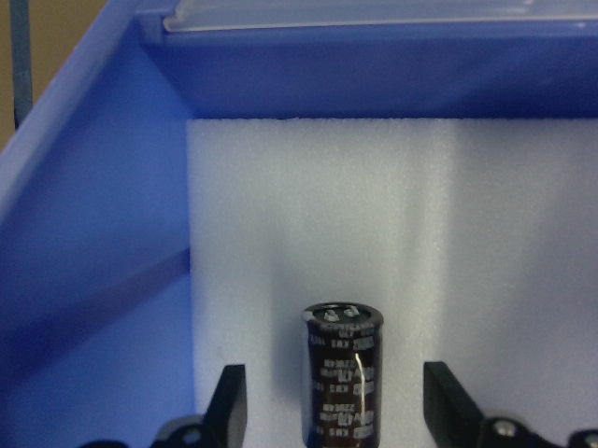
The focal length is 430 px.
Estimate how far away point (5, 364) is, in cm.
9.6
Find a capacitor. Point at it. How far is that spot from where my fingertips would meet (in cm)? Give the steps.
Where the fingertips would meet: pixel (333, 383), depth ≈ 16.0 cm
Capacitor: pixel (341, 385), depth ≈ 15.1 cm
Ahead = object depth - fingertip depth = 15.1 - 16.0 = -0.9 cm
Right of the fingertips ≈ 0.2 cm
Down from the fingertips ≈ -0.3 cm
Total distance = √(ahead² + right² + down²) = √((-0.9)² + 0.2² + (-0.3)²) = 1.0 cm
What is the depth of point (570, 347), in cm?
17.6
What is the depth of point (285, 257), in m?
0.187
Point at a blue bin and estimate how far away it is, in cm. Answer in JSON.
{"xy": [96, 363], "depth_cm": 13.0}
